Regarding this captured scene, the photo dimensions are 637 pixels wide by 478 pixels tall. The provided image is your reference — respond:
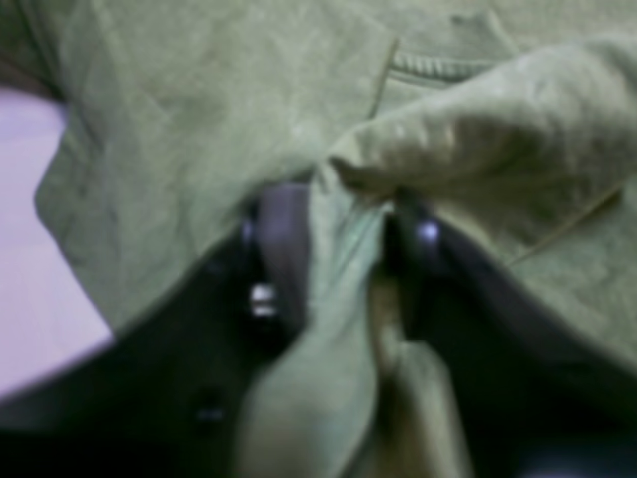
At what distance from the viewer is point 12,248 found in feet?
0.507

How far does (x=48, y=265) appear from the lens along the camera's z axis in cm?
15.3

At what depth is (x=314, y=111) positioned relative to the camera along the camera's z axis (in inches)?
4.80

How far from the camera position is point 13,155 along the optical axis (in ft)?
0.504

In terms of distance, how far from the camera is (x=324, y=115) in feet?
0.398

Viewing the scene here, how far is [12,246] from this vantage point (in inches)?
6.08

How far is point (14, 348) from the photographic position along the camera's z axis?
0.155 metres

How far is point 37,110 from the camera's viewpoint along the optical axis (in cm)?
15.1

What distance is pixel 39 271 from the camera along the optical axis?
0.505 ft
